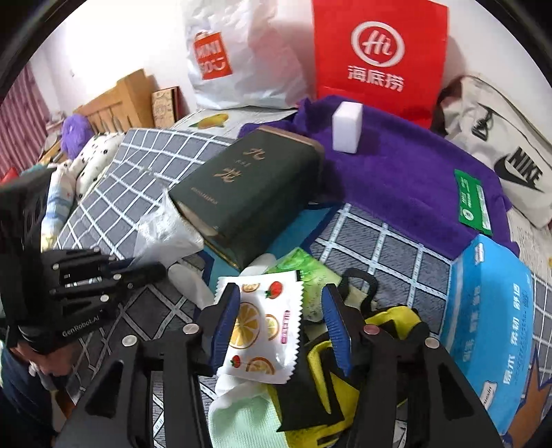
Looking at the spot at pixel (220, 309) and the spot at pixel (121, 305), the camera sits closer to the spot at pixel (220, 309).
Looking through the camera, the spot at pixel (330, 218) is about 20.1 centimeters away.
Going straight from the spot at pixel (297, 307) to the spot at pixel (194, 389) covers 7.1 centimeters.
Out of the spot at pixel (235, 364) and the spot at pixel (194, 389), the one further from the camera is the spot at pixel (235, 364).
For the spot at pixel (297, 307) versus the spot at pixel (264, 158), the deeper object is the spot at pixel (264, 158).
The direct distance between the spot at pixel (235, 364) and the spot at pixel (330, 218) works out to 15.2 centimeters.
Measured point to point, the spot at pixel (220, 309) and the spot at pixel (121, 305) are 13.9 centimeters apart.
